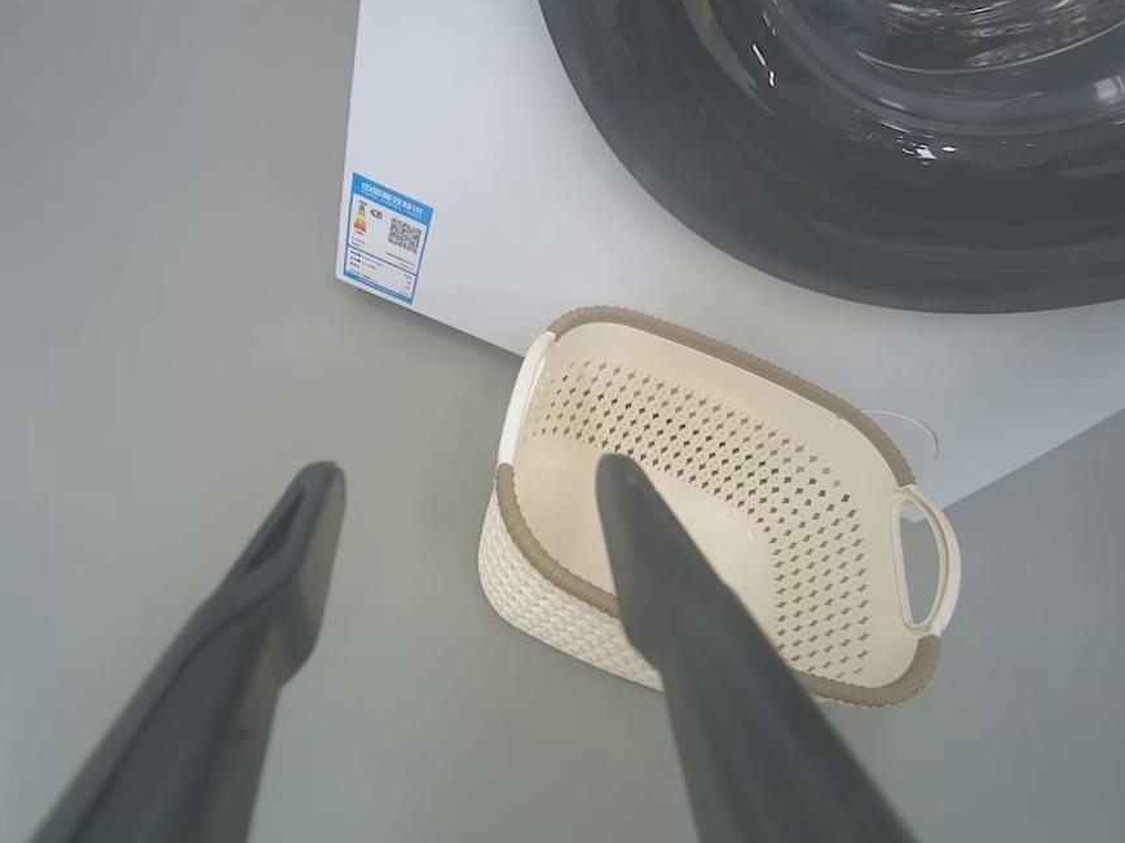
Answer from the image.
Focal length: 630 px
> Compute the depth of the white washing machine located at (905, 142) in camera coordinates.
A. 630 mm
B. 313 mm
B. 313 mm
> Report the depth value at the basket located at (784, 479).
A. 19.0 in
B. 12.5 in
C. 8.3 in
A. 19.0 in
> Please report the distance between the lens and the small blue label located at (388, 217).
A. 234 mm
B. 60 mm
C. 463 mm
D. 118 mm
C. 463 mm
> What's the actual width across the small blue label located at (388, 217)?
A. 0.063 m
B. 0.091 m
A. 0.063 m
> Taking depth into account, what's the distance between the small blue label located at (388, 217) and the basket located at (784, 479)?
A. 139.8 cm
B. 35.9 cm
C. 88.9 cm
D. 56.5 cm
B. 35.9 cm
